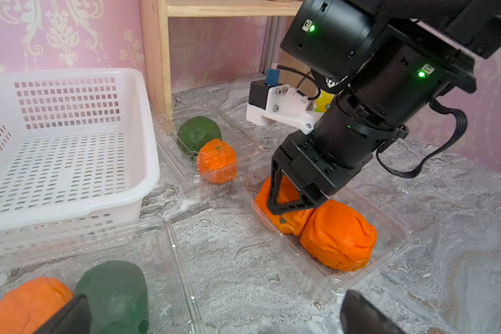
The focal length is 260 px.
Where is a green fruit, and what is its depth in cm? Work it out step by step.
Position in the image: (198, 130)
Endpoints: (179, 146), (215, 122)
Apparent size = √((215 - 179)² + (146 - 122)²) = 43 px
Real size ≈ 7.2 cm
Depth = focal length · real size / apparent size = 260 · 7.2 / 43 = 43.5 cm
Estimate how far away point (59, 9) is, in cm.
47.2
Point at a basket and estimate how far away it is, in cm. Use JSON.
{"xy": [36, 146], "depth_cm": 45.1}
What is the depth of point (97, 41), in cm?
53.4
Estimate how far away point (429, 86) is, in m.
0.18
